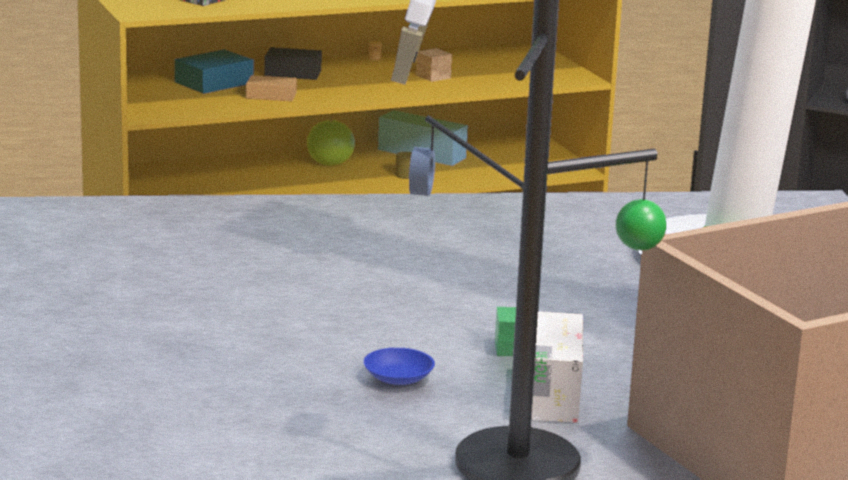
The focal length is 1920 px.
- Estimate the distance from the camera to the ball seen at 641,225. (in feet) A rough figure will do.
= 6
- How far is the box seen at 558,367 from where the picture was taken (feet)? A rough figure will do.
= 7
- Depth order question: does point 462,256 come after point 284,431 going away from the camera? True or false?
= true
